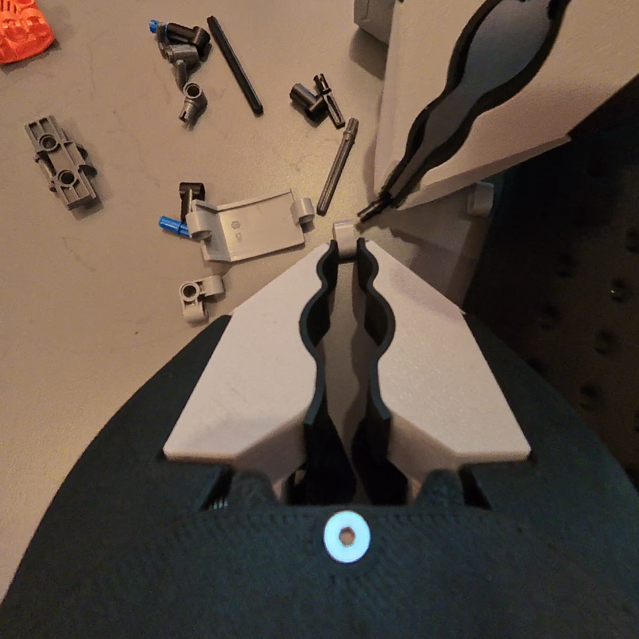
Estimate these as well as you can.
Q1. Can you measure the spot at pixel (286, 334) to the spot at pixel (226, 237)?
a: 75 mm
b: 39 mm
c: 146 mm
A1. a

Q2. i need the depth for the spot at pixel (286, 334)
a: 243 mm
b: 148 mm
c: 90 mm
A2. c

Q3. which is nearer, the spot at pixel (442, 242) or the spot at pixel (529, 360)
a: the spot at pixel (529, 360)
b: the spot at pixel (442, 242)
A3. a

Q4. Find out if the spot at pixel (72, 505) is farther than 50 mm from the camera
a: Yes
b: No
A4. a

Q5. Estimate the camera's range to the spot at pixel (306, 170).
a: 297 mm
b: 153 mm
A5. b

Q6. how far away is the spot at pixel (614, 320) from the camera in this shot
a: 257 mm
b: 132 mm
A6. b

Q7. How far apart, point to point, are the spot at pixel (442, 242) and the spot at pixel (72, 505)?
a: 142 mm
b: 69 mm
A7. a

